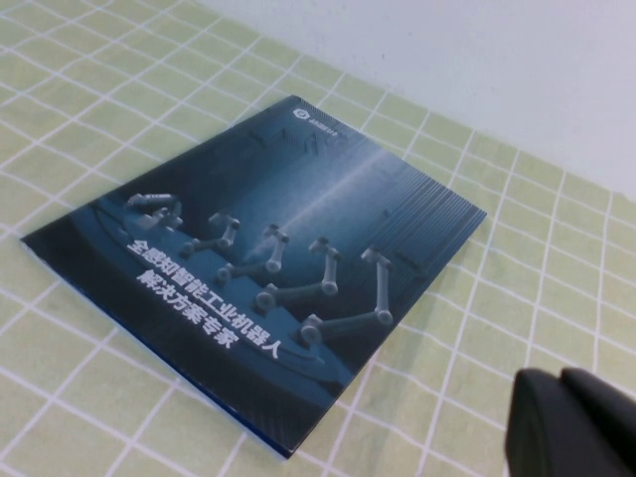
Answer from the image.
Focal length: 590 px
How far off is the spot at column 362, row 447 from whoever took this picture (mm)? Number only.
339
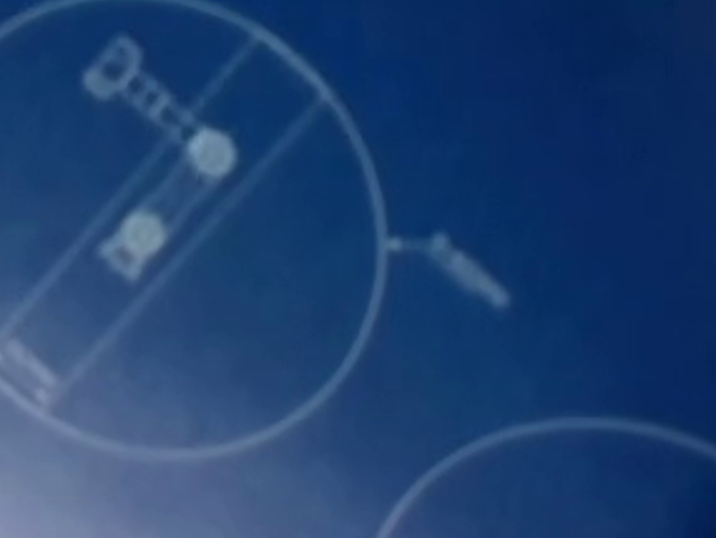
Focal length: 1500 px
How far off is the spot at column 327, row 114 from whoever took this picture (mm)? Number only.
122
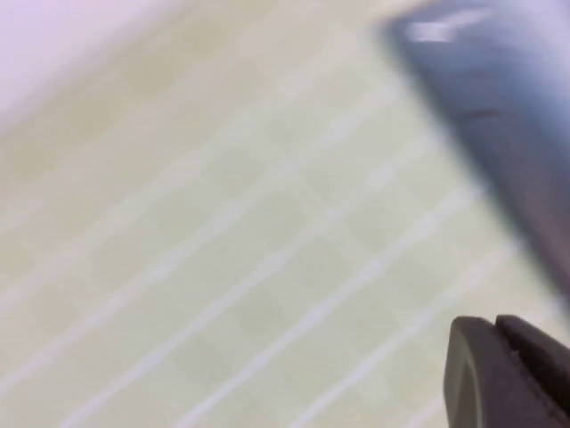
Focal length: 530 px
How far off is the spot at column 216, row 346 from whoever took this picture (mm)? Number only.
334
